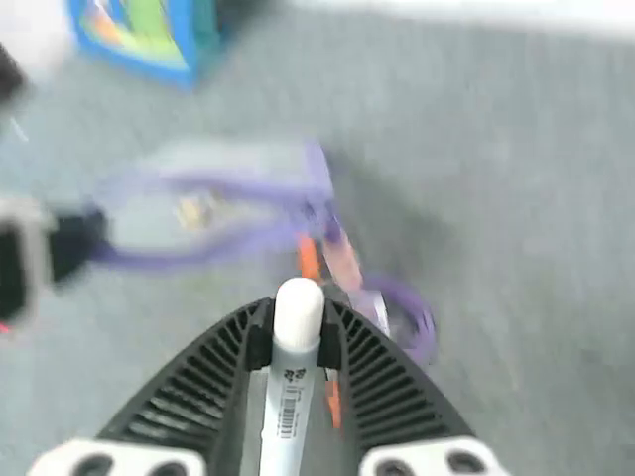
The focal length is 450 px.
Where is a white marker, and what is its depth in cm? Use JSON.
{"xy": [296, 322], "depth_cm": 12.0}
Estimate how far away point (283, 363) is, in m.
0.125
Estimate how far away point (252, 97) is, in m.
0.454
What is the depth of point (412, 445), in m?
0.079
